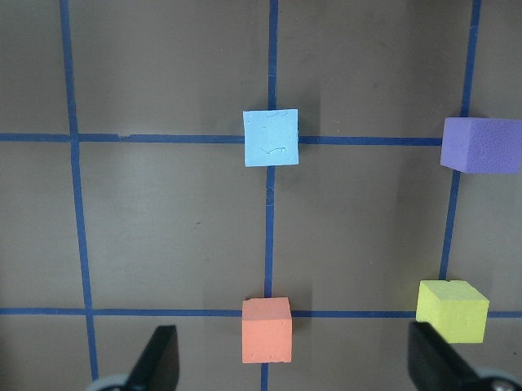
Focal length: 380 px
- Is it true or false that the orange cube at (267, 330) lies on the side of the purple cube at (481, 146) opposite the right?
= true
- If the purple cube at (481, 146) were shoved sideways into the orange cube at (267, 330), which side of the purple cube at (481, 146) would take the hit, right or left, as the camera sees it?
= left
